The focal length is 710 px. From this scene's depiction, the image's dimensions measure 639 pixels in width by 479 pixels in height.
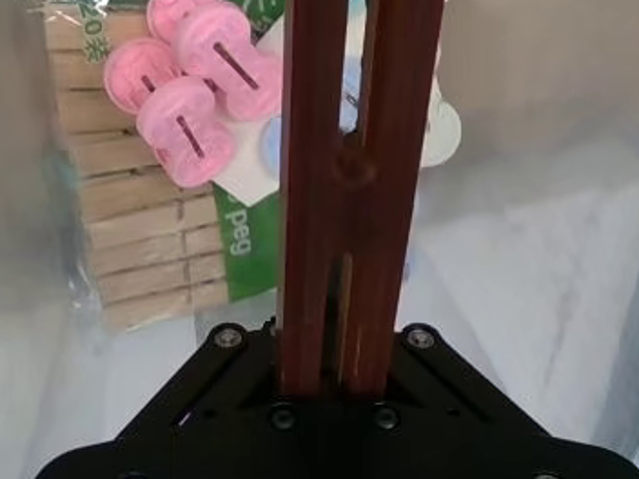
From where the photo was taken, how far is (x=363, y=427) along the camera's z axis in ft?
0.407

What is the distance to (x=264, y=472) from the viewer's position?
4.54 inches

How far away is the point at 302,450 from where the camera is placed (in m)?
0.119

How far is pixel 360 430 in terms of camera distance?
0.406 ft

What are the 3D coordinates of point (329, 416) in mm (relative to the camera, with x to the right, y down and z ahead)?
(2, 30, 126)

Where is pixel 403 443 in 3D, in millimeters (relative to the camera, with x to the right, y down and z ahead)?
(14, 33, 121)

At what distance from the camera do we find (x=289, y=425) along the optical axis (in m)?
0.125

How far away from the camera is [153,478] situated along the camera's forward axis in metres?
0.114

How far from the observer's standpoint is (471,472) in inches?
4.61

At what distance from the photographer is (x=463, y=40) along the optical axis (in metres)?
0.368

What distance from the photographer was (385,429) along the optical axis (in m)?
0.124
